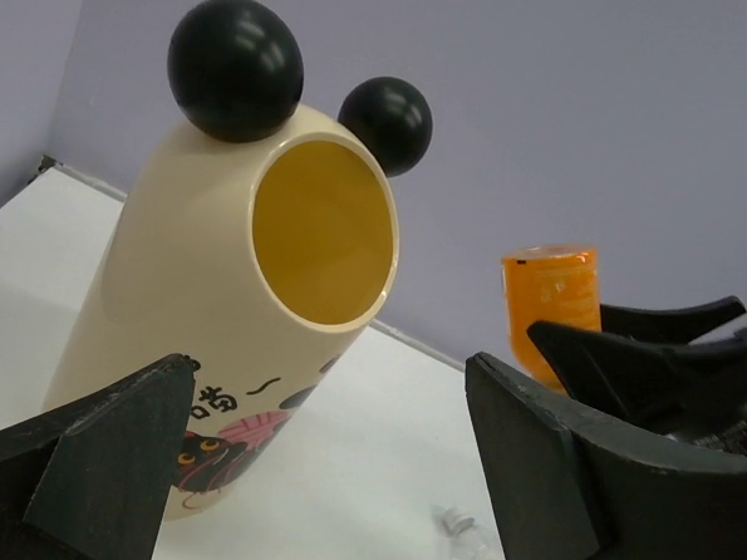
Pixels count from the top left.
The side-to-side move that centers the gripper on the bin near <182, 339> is 10 cm to the left.
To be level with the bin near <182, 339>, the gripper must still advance 9 cm.
